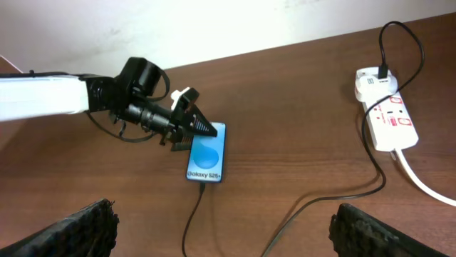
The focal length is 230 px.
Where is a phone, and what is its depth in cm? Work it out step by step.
Position in the image: (204, 170)
Edges: (190, 150), (224, 153)
Size in the image = √((224 − 190)² + (153 − 150)²) = 34 px
Real size ≈ 7.6 cm
Depth = focal length × real size ÷ size in the image = 230 × 7.6 ÷ 34 = 51.4 cm
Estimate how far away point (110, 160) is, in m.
0.628
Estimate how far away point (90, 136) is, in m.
0.726
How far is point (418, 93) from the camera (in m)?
0.469
